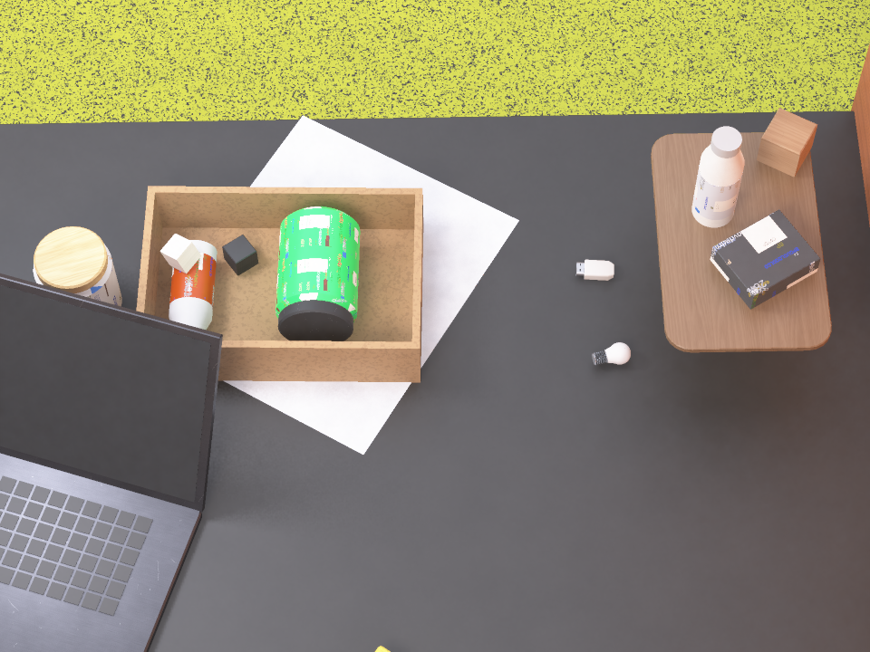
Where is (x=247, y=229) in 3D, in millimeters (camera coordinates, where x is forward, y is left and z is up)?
(2410, 209, 108)

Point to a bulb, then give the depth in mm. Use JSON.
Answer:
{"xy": [613, 354], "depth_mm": 2310}

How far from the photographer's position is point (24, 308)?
7.090ft

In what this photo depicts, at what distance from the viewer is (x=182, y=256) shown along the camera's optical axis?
2308mm

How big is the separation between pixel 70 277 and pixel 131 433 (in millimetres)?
186

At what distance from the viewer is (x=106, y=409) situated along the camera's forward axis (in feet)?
7.21

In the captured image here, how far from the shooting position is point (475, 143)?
8.100 feet

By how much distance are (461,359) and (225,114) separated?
1190 mm

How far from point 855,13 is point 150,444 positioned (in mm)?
1734

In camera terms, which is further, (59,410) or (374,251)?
(374,251)

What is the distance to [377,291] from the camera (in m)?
2.37

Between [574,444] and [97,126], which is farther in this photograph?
[97,126]

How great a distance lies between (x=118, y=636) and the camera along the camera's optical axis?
2.16 meters

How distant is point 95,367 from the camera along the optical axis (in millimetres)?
2174

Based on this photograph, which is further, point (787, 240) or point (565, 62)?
point (565, 62)

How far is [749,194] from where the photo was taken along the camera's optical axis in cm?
227.8

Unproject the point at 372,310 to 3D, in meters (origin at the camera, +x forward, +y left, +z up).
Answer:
(2.358, 0.068, 0.017)

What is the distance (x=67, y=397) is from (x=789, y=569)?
75.9 cm
